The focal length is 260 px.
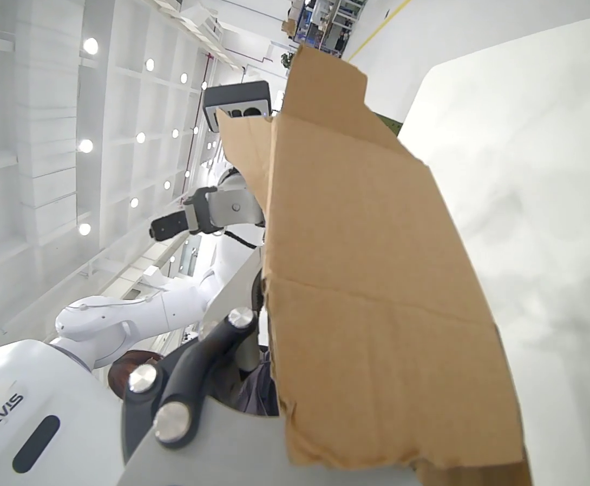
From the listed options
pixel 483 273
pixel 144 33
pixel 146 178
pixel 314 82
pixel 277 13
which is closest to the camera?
pixel 314 82

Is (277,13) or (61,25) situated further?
(277,13)

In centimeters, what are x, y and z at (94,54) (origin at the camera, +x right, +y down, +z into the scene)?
(-327.7, -310.4, 379.2)

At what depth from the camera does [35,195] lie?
3.624 meters

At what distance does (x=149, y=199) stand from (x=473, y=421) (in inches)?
287.39

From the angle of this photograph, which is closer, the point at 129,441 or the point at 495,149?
the point at 129,441

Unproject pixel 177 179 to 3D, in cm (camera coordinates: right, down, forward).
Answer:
(-334.7, -180.6, 708.4)

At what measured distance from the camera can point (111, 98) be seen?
4.293 m

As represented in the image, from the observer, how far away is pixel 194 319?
51.1cm

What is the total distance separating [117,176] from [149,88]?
1969mm

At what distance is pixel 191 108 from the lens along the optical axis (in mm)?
6735

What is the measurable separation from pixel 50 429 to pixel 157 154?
6.961 meters

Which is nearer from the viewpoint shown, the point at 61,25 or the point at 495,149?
the point at 495,149

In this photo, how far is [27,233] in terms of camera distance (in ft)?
12.229

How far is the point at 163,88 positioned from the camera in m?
5.586

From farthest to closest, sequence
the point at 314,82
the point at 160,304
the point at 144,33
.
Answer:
1. the point at 144,33
2. the point at 160,304
3. the point at 314,82

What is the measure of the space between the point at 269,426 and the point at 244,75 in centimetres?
820.6

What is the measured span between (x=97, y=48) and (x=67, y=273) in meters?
3.934

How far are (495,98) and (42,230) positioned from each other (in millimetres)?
5641

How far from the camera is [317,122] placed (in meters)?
0.098

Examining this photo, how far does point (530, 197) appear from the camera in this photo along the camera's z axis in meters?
0.257

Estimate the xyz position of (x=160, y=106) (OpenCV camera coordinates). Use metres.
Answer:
(-3.102, -3.147, 5.641)

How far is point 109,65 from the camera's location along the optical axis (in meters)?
4.005
